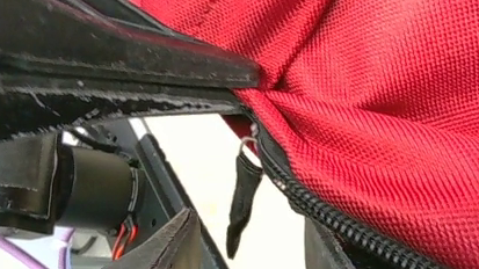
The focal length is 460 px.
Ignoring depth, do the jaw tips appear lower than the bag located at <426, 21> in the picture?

Yes.

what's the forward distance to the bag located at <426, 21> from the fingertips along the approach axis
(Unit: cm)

1.9 centimeters.

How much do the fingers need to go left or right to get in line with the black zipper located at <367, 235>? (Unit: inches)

Right by 1.1 inches.

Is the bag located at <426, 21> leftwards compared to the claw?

No.

